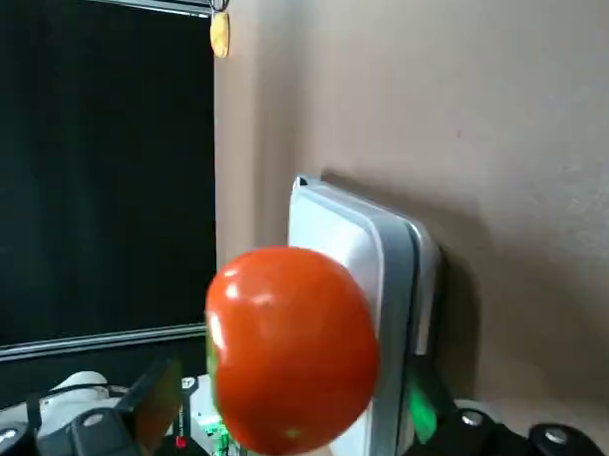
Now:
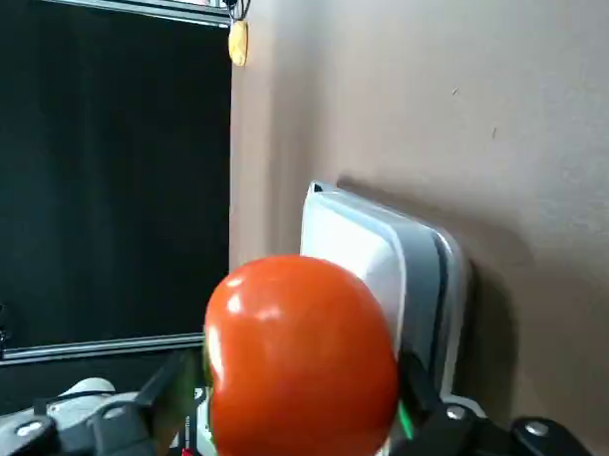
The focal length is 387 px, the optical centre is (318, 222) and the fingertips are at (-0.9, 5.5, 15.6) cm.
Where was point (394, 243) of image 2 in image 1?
[372, 233]
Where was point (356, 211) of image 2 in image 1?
[338, 204]
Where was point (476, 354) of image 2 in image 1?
[447, 331]
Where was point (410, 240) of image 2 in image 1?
[386, 230]
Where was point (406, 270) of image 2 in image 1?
[383, 257]
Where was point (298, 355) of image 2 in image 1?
[289, 336]
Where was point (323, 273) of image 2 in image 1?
[309, 262]
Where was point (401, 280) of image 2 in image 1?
[379, 267]
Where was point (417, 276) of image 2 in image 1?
[393, 262]
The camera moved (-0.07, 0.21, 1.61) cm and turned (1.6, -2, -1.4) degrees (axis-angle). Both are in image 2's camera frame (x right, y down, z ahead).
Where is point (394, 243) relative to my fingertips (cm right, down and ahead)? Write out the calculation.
Match in image 1: (372, 233)
Lens distortion: small
Without the rotation = (372, 233) rotated by (-1.6, 2, 1.4) degrees = (385, 245)
Shift in x = 385 - 394 = -9 px, too small to triangulate
Depth ≈ 14.9 cm
Right of the camera = (x - centre x) * depth / focal length = (394 - 318) * 14.9 / 387 = 2.9 cm
Down from the camera = (y - centre y) * depth / focal length = (243 - 222) * 14.9 / 387 = 0.8 cm
From the fingertips = (right, down, depth) - fingertips = (2.9, 0.8, 14.9) - (-0.9, 5.5, 15.6) = (3.8, -4.7, -0.7) cm
Is that point where the fingertips would close? no
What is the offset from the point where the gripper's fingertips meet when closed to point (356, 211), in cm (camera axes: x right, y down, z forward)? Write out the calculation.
Match in image 1: (338, 204)
Lens distortion: small
Without the rotation = (338, 204) rotated by (-1.6, 2, 1.4) degrees = (352, 215)
Shift in x = 352 - 356 = -4 px, too small to triangulate
Depth ≈ 18.7 cm
Right of the camera = (x - centre x) * depth / focal length = (356 - 318) * 18.7 / 387 = 1.8 cm
Down from the camera = (y - centre y) * depth / focal length = (211 - 222) * 18.7 / 387 = -0.5 cm
From the fingertips = (right, down, depth) - fingertips = (1.8, -0.5, 18.7) - (-0.9, 5.5, 15.6) = (2.7, -6.0, 3.1) cm
Is that point where the fingertips would close? no
